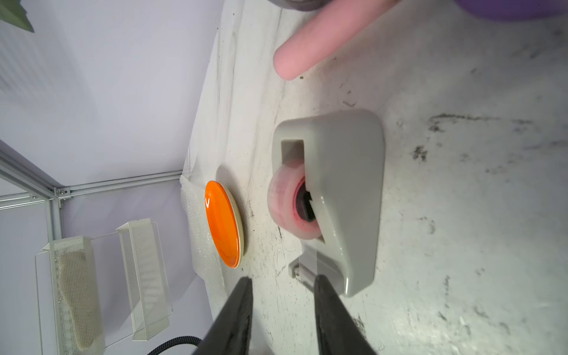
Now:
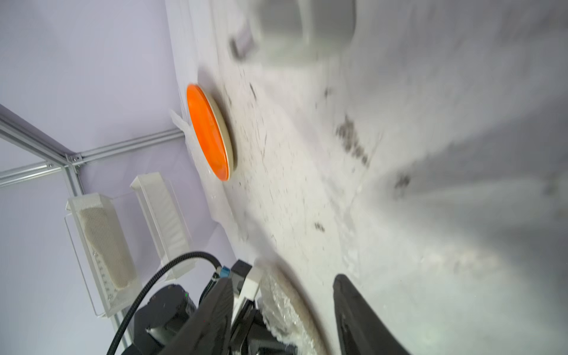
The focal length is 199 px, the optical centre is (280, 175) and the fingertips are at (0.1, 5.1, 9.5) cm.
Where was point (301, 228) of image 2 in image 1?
[304, 351]
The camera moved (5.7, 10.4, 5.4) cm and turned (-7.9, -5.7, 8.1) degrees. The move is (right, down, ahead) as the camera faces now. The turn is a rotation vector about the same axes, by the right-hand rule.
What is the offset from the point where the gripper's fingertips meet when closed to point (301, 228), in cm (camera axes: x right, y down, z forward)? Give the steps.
Same point in image 1: (304, 351)
Lens distortion: small, but non-square pixels can throw off triangulation
Estimated depth ≈ 20.2 cm
Right of the camera ≈ 2.2 cm
Down from the camera ≈ 5.0 cm
From the fingertips = (right, down, depth) - fingertips = (2.2, 5.0, 20.2) - (0.1, 5.1, 9.5) = (2.1, -0.1, 10.7) cm
Would the fingertips close on that exact spot? no
